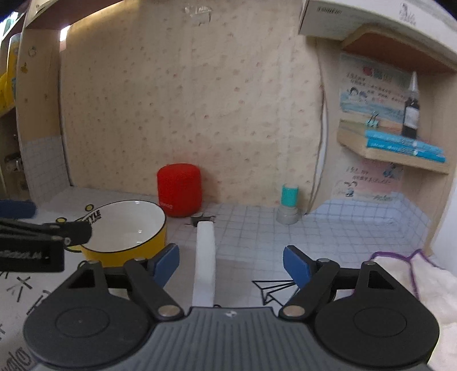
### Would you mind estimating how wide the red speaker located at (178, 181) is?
7.7 centimetres.

